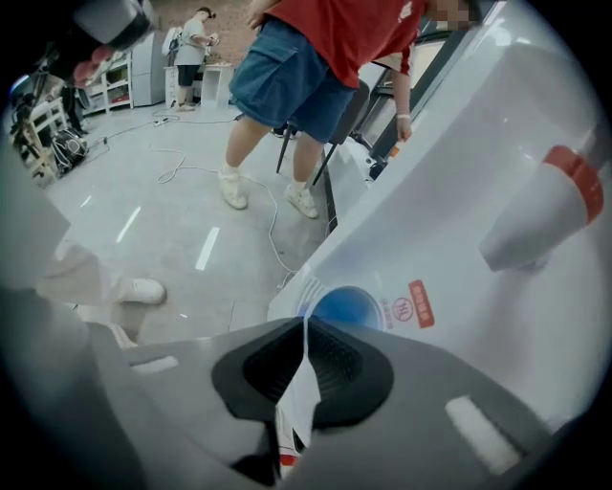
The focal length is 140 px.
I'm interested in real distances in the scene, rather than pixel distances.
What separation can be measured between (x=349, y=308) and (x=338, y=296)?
0.059 ft

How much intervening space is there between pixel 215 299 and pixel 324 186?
1.21 metres

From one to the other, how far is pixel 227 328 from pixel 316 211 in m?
0.84

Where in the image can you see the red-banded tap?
(545, 206)

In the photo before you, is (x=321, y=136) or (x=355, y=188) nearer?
(x=321, y=136)

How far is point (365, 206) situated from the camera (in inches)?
5.01

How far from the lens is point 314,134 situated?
1.915 feet

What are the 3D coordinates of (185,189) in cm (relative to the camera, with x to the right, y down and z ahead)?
(-74.0, -35.6, 71.5)

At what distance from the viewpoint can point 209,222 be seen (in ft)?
2.23

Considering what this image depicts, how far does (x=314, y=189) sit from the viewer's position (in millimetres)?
1178

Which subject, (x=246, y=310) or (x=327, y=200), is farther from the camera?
(x=327, y=200)

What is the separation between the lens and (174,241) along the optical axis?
1.814ft

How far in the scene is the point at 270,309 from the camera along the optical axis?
530 millimetres

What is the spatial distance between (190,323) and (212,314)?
9.6 cm

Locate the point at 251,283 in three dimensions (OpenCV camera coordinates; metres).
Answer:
(-0.240, 0.165, 0.608)

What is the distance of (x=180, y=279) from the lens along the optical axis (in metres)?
0.49

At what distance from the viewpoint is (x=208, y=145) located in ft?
3.29

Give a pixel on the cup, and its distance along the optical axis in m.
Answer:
(346,307), 0.122 m

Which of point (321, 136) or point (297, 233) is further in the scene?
point (297, 233)
